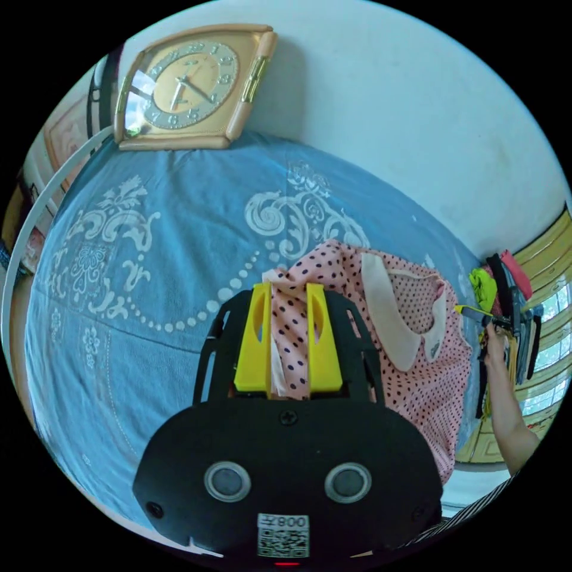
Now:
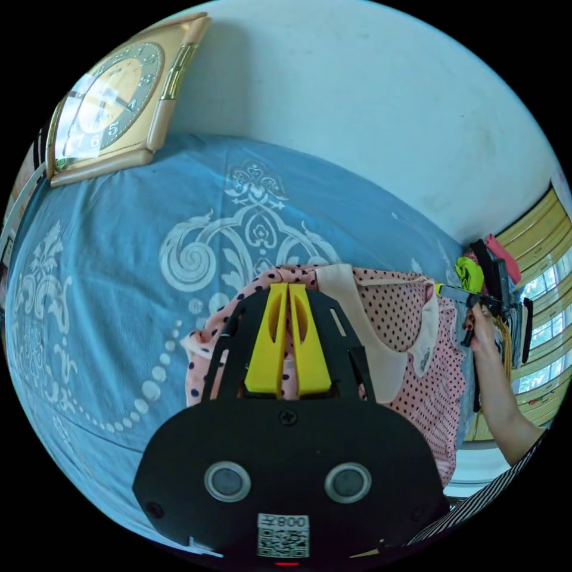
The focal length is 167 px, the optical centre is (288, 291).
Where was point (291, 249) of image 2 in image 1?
[333, 224]
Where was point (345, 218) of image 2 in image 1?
[373, 212]
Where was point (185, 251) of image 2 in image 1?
[264, 211]
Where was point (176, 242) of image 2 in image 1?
[257, 205]
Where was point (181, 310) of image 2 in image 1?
[259, 245]
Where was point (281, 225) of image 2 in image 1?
[327, 208]
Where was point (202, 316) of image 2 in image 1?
[274, 251]
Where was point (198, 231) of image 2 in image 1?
[271, 201]
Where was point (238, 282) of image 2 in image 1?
[299, 236]
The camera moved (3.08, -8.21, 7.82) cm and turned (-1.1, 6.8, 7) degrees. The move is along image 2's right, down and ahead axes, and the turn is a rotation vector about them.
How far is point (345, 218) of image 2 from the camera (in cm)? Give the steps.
In image 1: (373, 212)
Lens distortion: too large to triangulate
Depth ≈ 29.1 cm
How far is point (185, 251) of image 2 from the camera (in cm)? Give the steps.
In image 1: (264, 211)
Lens distortion: too large to triangulate
Depth ≈ 16.6 cm
